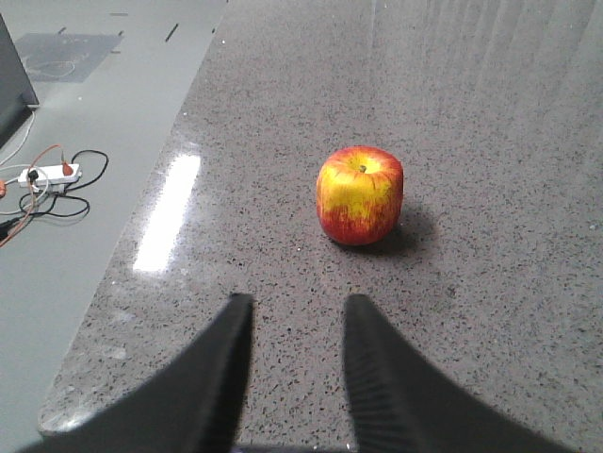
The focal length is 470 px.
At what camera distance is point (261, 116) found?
0.528 m

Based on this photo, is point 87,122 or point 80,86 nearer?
point 87,122

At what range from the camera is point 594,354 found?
30.1cm

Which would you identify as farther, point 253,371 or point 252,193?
point 252,193

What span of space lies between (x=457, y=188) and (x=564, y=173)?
4.24 inches

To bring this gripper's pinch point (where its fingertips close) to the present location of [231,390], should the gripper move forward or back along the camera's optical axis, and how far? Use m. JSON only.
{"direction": "back", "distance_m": 0.046}

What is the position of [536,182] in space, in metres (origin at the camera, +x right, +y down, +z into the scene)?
(0.218, -0.028, 0.431)

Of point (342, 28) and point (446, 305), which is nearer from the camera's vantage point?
point (446, 305)

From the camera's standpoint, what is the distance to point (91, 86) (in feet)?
7.959

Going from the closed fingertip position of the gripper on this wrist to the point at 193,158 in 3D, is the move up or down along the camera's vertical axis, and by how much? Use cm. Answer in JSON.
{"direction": "up", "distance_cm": 8.5}

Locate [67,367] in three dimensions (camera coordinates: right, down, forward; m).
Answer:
(-0.149, 0.099, 0.299)

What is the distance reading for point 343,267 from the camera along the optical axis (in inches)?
14.08

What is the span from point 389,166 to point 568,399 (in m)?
0.186

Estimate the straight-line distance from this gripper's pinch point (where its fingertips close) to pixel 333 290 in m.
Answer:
0.223

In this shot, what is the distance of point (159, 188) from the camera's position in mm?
434

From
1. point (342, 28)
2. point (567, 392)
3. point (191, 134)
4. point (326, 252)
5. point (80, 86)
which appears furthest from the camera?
point (80, 86)

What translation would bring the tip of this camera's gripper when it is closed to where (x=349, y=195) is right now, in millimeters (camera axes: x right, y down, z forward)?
(35, -42, 214)

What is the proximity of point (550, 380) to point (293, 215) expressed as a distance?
221 mm

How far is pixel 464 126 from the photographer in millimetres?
504

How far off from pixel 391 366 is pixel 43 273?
1.642m

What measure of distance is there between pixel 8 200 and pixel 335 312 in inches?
71.34

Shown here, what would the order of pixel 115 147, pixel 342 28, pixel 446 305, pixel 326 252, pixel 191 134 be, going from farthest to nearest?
pixel 115 147 > pixel 342 28 > pixel 191 134 > pixel 326 252 > pixel 446 305

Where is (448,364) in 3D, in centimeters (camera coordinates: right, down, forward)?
(9.4, 9.7, 29.6)

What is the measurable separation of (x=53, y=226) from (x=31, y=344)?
1.595ft

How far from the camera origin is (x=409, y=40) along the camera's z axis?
680 mm

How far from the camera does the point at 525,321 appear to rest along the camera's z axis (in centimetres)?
32.0

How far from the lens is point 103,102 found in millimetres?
2309
